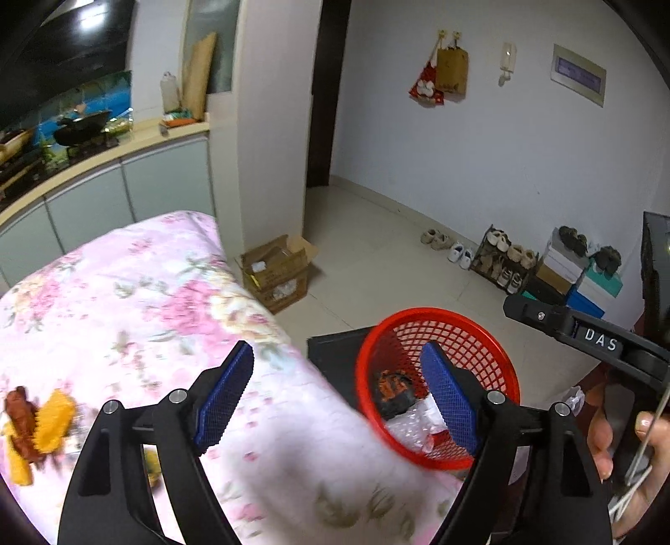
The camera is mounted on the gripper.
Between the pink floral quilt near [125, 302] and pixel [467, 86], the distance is 76.8 in.
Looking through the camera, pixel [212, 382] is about 3.1 in away.
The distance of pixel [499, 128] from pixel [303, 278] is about 60.2 in.
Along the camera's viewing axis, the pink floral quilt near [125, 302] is 9.4 in out.
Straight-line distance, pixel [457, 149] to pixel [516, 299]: 69.1 in.
